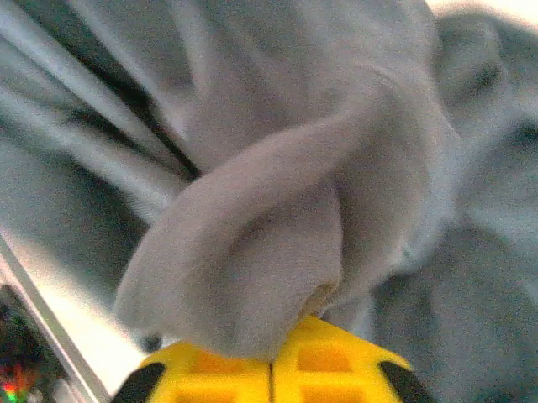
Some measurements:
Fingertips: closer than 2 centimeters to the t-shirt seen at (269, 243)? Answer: no
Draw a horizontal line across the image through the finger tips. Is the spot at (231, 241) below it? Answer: no
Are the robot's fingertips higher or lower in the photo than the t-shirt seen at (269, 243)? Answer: lower
